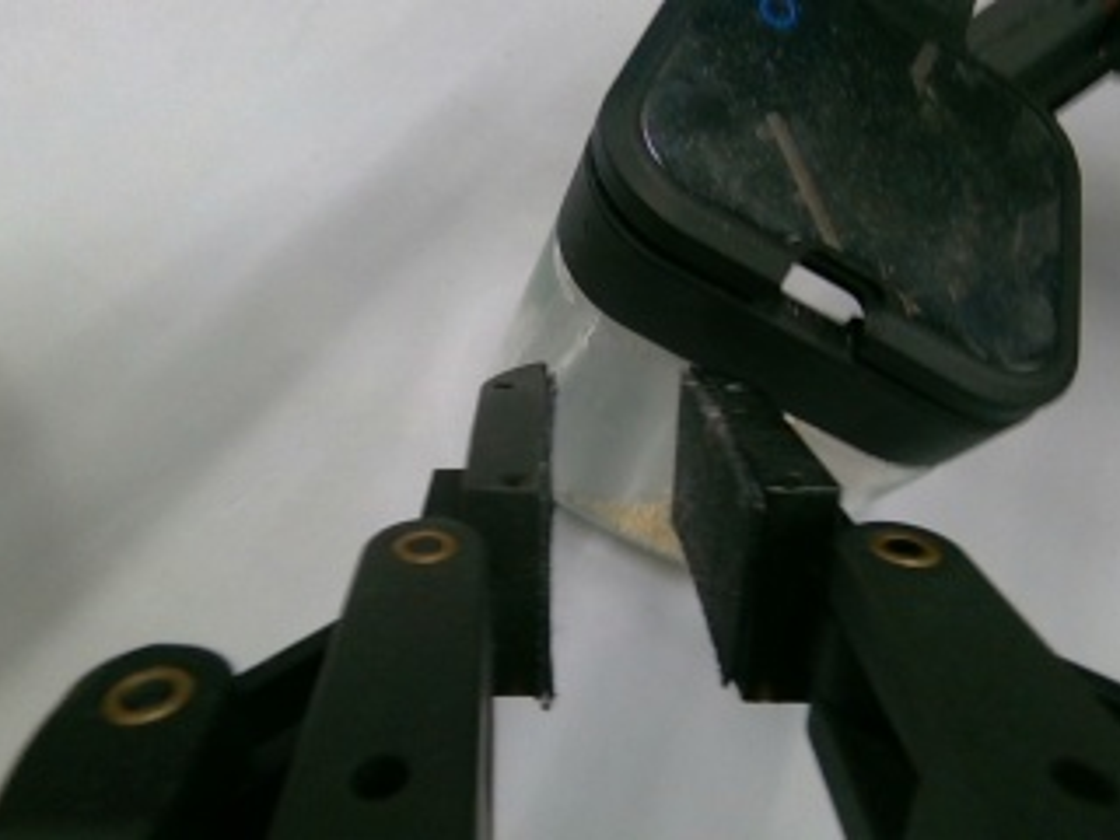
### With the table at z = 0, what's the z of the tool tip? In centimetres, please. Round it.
6

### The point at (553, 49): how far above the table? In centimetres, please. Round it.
0

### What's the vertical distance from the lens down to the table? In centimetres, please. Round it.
15

